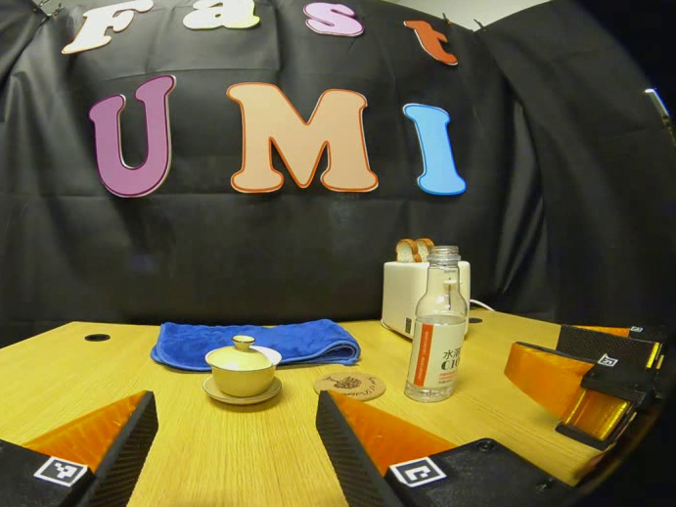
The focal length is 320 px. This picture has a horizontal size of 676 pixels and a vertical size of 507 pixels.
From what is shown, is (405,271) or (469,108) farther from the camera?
(469,108)

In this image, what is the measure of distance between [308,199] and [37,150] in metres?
0.719

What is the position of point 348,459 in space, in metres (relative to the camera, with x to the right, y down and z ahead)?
(0.011, 0.085, 0.094)

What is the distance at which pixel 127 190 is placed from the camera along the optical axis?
566mm

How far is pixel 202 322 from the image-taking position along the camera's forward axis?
652 mm

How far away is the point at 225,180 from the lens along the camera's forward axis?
2.104ft

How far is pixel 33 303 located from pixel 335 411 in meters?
0.798

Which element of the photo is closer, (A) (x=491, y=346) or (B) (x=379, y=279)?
(A) (x=491, y=346)

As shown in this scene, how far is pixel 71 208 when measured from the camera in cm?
52.7

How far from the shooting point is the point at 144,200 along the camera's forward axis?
1.935ft

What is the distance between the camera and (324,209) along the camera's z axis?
0.714m

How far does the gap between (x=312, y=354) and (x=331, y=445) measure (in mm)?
332

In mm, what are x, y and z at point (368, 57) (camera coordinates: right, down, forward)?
(150, -660, 780)

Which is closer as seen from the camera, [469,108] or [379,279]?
[379,279]

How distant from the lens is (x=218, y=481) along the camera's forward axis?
0.160m

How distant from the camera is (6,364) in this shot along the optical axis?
0.238 meters

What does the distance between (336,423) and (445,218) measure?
0.780m

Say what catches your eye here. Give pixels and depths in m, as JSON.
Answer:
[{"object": "lidded teacup", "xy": [244, 371], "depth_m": 0.280}, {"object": "coaster", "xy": [347, 385], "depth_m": 0.366}]
